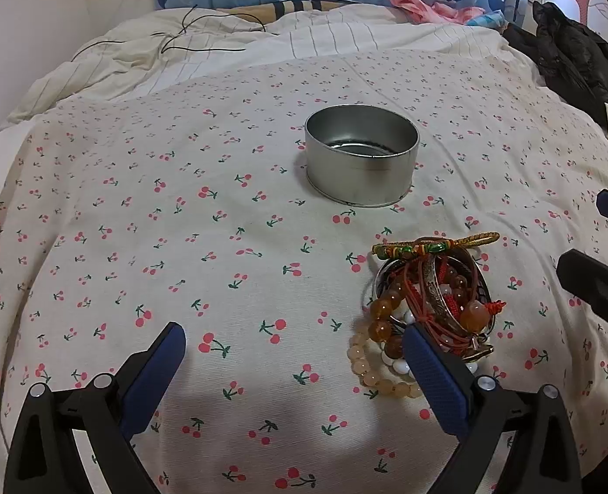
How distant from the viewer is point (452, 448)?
0.296ft

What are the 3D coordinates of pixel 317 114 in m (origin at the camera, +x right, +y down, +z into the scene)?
(0.013, -0.120, 0.223)

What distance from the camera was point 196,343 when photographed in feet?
0.45

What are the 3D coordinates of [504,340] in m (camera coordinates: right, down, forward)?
(0.125, 0.057, 0.125)

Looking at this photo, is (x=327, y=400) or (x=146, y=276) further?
(x=146, y=276)

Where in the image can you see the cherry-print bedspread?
[163, 228]

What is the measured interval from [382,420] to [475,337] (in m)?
0.06

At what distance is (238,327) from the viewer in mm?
144

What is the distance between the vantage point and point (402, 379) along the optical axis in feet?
0.40

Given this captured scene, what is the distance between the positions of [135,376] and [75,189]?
329mm

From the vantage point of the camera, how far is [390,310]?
0.13m

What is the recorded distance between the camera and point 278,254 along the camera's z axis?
7.52 inches

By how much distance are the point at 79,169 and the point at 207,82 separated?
296 millimetres

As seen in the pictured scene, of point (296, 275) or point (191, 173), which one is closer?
point (296, 275)

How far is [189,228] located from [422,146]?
24.6 cm

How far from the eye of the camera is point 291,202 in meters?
0.21

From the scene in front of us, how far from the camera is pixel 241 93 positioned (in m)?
0.36

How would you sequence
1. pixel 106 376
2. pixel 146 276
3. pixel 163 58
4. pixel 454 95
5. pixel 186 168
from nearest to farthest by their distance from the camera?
pixel 106 376 < pixel 146 276 < pixel 186 168 < pixel 454 95 < pixel 163 58
